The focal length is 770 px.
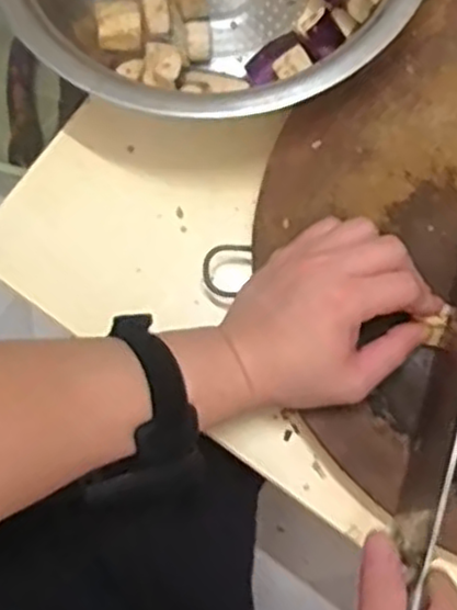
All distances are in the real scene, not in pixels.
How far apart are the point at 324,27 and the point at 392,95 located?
0.064m

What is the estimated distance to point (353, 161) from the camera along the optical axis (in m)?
0.483

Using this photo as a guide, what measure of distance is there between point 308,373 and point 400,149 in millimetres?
167

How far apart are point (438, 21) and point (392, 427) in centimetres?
26.7

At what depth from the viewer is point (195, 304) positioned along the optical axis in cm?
51.5

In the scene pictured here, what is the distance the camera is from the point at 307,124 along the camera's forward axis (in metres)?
0.488

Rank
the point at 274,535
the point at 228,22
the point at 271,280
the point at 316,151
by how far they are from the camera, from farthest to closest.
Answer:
the point at 274,535 > the point at 228,22 > the point at 316,151 > the point at 271,280

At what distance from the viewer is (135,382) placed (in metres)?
0.385

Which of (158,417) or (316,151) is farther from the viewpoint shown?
(316,151)

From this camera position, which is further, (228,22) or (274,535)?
(274,535)

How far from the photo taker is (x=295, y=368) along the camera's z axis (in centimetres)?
41.4

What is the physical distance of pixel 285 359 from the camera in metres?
0.412

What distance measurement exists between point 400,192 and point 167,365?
190 mm

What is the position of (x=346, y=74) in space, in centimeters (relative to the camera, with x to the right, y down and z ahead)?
(6.9, -13.5, 43.9)

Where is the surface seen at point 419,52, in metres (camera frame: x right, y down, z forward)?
(0.127, -0.168, 0.495)

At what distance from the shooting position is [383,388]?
1.512ft

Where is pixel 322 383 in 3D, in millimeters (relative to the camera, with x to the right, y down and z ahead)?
(51, 41, 419)

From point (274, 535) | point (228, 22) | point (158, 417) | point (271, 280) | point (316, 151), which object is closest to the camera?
point (158, 417)

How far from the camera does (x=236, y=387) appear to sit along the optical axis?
1.357 ft

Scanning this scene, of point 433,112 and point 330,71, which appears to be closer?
point 330,71

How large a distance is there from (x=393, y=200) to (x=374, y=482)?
0.563 feet

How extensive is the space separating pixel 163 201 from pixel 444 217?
18.7cm

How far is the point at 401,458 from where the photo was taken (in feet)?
1.466
